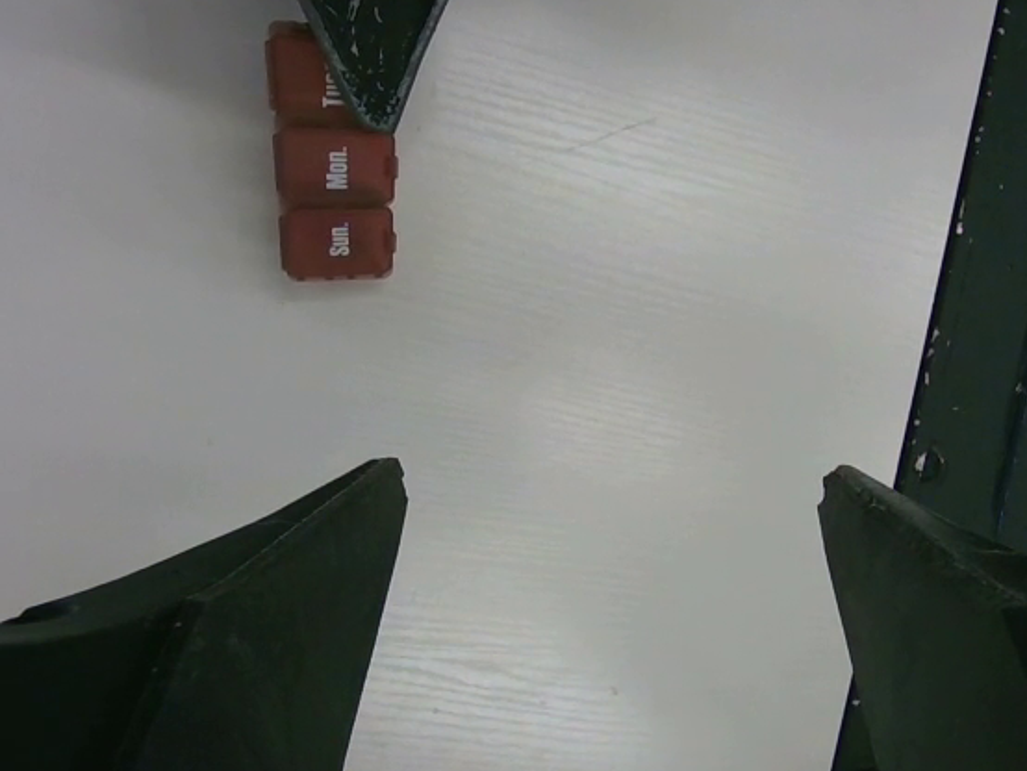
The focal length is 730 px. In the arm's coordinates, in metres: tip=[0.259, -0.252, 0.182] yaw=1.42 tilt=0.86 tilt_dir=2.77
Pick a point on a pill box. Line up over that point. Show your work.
Pill box: at (327, 243)
Where the gripper would land: (516, 421)
Offset right in the image ≈ -0.072 m
Offset up in the image ≈ 0.069 m
Image right, in the arm's axes = (cos(yaw), sin(yaw)) = (cos(1.42), sin(1.42)) = (0.150, 0.989)
Image up, in the arm's axes = (-sin(yaw), cos(yaw)) = (-0.989, 0.150)
Move = offset right × image right + offset up × image up = -0.072 × (0.150, 0.989) + 0.069 × (-0.989, 0.150) = (-0.079, -0.061) m
Target = tip + move = (0.259, -0.252) + (-0.079, -0.061) = (0.180, -0.313) m
Distance to move = √((-0.079)² + (-0.061)²) = 0.100 m
Lined up before moving (within 0.02 m)? 0.100 ≥ 0.02, so no
